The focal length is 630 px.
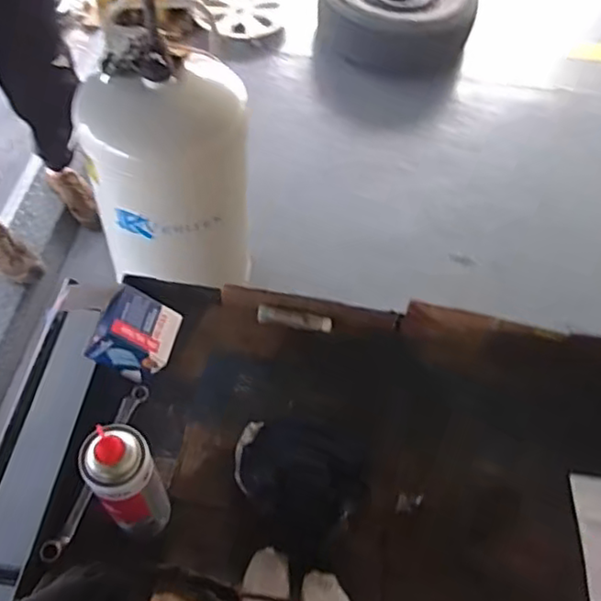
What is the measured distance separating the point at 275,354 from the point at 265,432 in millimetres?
124

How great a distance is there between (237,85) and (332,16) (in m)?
1.324

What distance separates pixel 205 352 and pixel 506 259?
154.4cm

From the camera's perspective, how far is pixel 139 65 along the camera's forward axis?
135.3cm

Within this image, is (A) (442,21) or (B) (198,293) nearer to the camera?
(B) (198,293)

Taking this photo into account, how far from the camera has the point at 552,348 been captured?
0.862 m

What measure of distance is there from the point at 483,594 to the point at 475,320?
1.174ft

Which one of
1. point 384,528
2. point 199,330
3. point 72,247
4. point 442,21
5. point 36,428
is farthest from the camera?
point 442,21

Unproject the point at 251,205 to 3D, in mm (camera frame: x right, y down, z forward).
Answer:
(-184, -355, 2377)

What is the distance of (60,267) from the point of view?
198.8 cm

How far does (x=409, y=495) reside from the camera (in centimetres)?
78.1

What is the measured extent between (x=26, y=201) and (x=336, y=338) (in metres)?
1.681

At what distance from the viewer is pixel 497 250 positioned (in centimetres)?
215.7

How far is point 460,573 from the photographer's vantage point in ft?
2.459

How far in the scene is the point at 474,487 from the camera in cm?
80.1

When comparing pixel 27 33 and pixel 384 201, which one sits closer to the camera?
pixel 27 33

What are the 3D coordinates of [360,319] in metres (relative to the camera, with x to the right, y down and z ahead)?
(0.085, 0.029, 0.906)

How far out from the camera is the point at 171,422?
0.824 m

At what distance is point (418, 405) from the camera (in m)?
0.859

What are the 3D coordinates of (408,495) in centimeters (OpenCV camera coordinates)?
(13.7, 24.7, 78.1)

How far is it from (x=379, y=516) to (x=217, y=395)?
0.882 feet

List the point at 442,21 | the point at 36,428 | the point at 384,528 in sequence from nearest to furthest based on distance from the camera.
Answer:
the point at 384,528 → the point at 36,428 → the point at 442,21

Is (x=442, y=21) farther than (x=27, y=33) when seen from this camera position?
Yes
